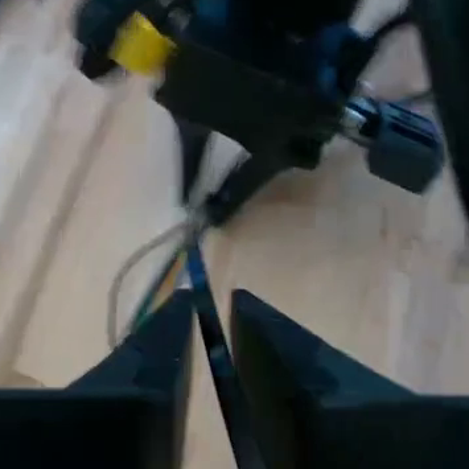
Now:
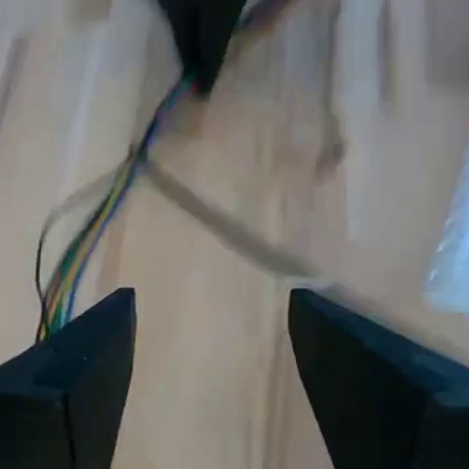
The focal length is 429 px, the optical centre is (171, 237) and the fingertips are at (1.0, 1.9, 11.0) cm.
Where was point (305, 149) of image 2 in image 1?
[441, 242]
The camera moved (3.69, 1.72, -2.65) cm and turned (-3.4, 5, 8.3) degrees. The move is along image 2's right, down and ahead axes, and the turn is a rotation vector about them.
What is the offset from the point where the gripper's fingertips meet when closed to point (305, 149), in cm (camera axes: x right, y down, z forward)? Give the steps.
Same point in image 1: (441, 242)
Lens distortion: small
With the camera's turn undone = (441, 242) rotated by (3.4, -5, -8.3) degrees = (389, 182)
Shift in x = 389 - 305 = 84 px
Pixels from centre = 389 - 171 = 218 px
Depth = (focal length × move right - pixels from centre × move ahead) / shift = (429 × 3.69 - 218 × (-2.65)) / 84 = (1583.01 - (-577.7)) / 84 = 2160.71 / 84 = 25.7 cm
Right of the camera = (x - centre x) × depth / focal length = (305 - 171) × 25.7 / 429 = 8.0 cm
Down from the camera = (y - centre y) × depth / focal length = (149 - 237) × 25.7 / 429 = -5.3 cm
Offset = (right, down, depth) - fingertips = (8.0, -5.3, 25.7) - (1.0, 1.9, 11.0) = (7.0, -7.2, 14.7) cm
Between the fingers? no
